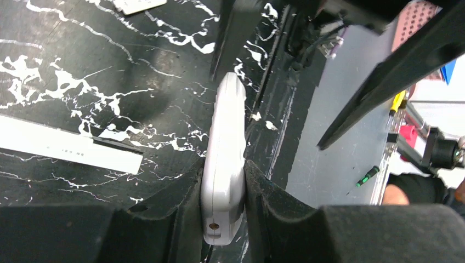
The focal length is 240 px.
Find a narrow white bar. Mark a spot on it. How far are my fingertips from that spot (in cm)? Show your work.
Where the fingertips would meet: at (224, 162), depth ≈ 14.9 cm
Narrow white bar: at (26, 137), depth ≈ 19.9 cm
Forward = object depth − fingertip depth = 19.9 − 14.9 = 5.0 cm
Right of the fingertips ≈ -16.9 cm
Down from the fingertips ≈ -1.5 cm
Distance = √(forward² + right² + down²) = √(5.0² + (-16.9)² + (-1.5)²) = 17.7 cm
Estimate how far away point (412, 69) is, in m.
0.110
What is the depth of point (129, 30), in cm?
26.3
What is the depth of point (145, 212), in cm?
7.0
